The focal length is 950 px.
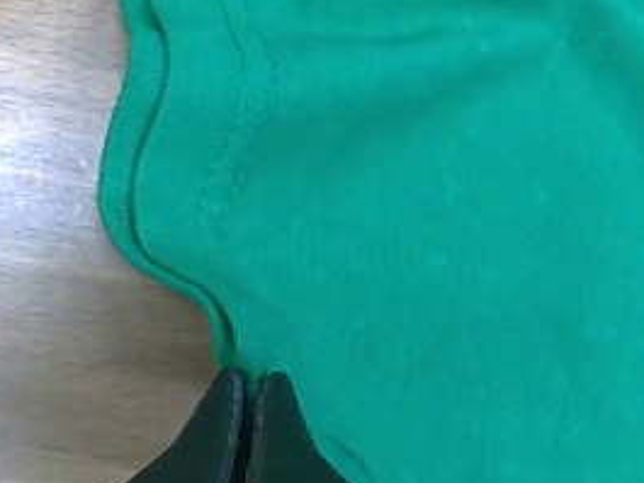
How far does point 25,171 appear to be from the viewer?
0.597 feet

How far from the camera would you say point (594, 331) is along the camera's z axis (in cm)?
20.7

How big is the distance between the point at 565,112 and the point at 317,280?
6.5cm

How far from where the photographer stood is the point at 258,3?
19.2 centimetres

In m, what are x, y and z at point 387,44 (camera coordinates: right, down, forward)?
(0.013, -0.040, 0.196)

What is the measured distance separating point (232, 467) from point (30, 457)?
0.09 m

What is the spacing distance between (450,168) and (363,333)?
1.54 inches

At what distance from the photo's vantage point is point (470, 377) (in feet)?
0.66

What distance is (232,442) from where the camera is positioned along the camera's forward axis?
0.367 ft

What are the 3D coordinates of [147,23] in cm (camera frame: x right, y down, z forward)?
(-3.4, -4.3, 18.6)

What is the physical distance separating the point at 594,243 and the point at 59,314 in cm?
11.3

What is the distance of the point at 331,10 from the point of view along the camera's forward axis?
0.20 m

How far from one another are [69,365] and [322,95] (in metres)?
0.07

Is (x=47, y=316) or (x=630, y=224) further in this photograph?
(x=630, y=224)

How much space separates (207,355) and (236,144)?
4.2cm

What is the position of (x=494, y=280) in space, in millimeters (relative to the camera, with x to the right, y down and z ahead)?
(36, 8, 202)

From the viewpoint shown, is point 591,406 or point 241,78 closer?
point 241,78

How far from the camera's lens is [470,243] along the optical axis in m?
0.20

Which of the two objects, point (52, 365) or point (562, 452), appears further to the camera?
point (562, 452)

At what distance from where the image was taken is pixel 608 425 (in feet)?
0.68

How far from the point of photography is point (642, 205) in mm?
211
